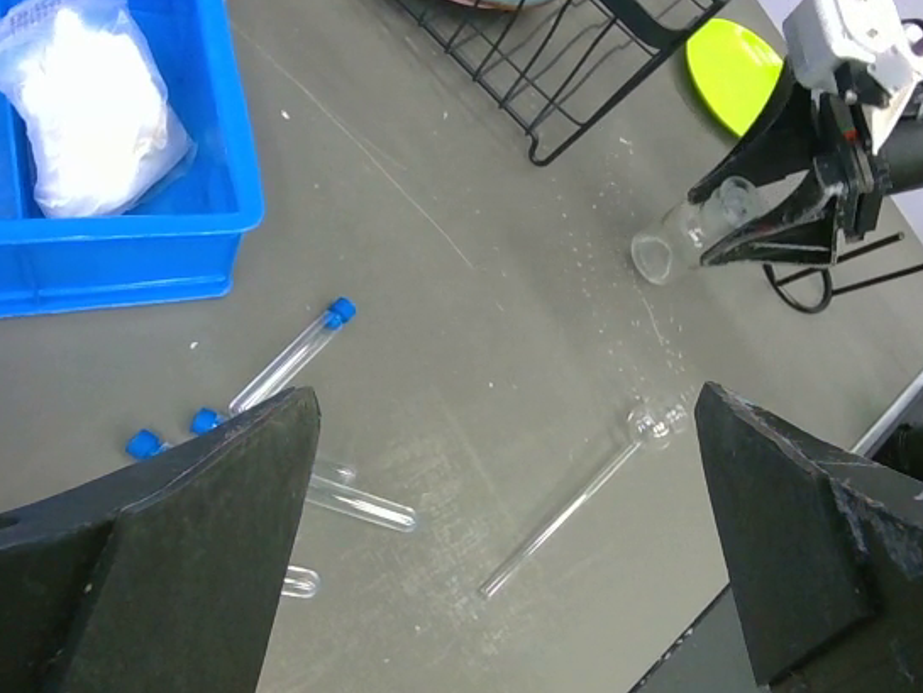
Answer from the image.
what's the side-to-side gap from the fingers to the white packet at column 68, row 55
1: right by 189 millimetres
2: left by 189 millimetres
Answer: 2
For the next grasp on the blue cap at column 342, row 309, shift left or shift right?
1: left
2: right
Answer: 1
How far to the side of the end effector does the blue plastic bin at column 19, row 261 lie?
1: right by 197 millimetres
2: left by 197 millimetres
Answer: 2
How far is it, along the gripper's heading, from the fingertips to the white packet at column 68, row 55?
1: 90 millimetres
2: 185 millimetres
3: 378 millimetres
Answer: 2
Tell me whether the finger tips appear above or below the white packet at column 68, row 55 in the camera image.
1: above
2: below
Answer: 2
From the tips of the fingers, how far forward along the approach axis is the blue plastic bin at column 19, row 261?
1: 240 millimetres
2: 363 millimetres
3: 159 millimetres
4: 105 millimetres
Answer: 4
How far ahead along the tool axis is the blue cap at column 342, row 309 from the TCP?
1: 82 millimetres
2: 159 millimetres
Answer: 2
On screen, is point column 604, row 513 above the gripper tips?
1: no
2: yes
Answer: 1
